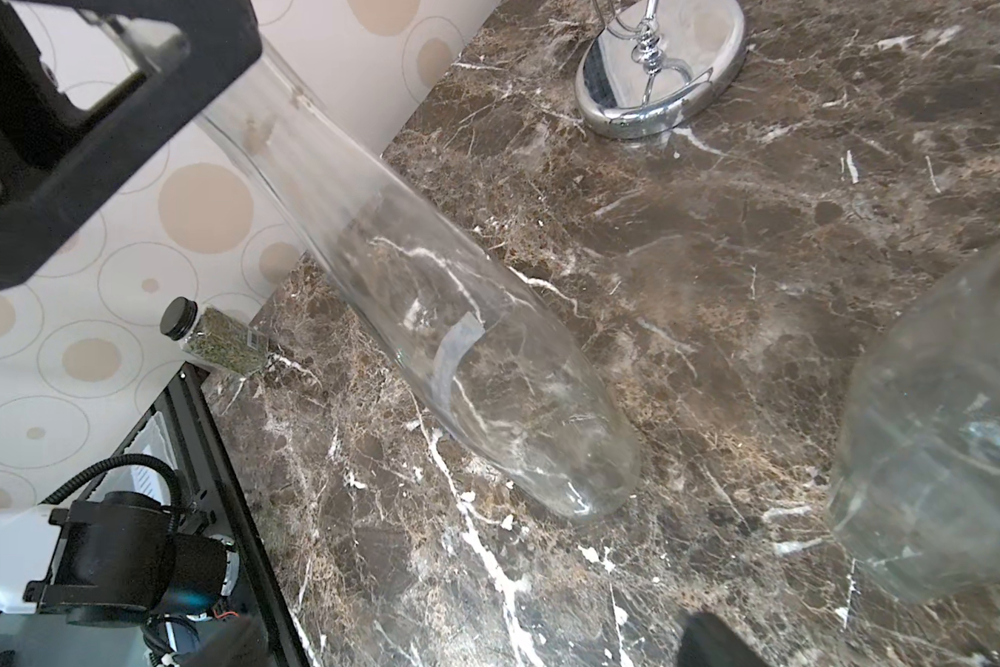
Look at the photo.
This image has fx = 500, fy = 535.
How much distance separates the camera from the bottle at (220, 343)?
Somewhere near 54.2 centimeters.

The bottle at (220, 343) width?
I'd estimate 5.9 centimeters.

